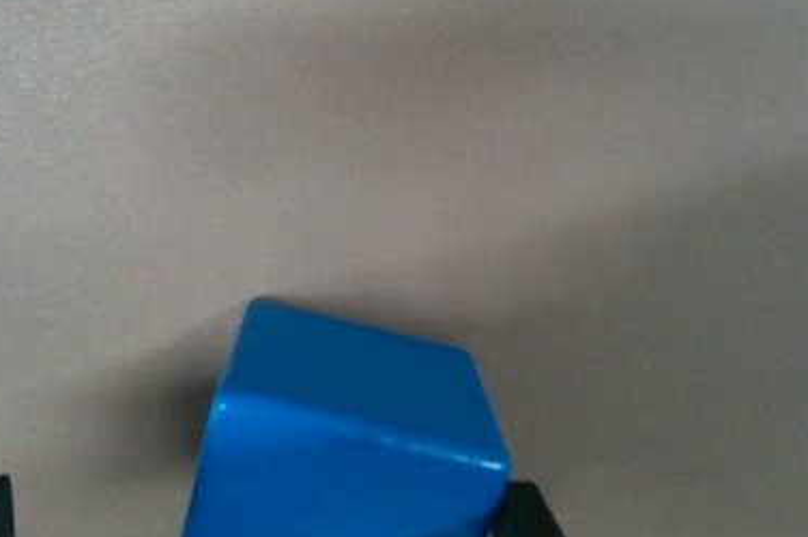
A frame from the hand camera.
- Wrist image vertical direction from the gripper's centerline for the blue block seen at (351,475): up
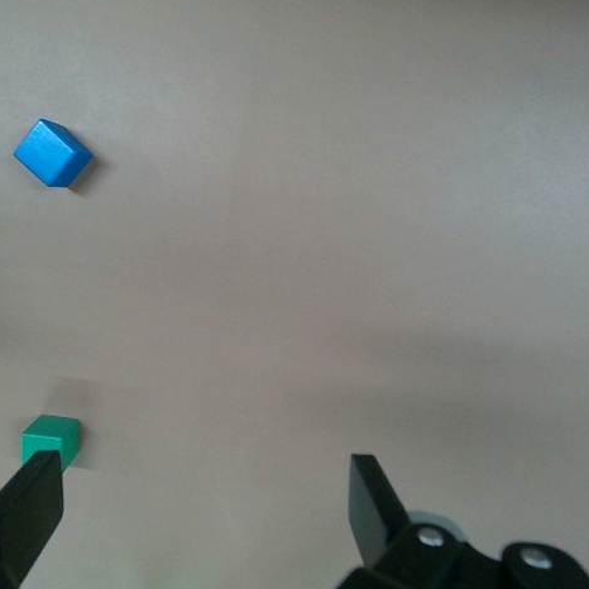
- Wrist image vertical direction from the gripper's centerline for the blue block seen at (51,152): up
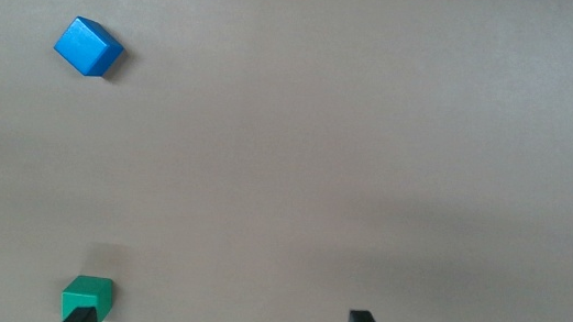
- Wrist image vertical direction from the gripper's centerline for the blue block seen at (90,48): up
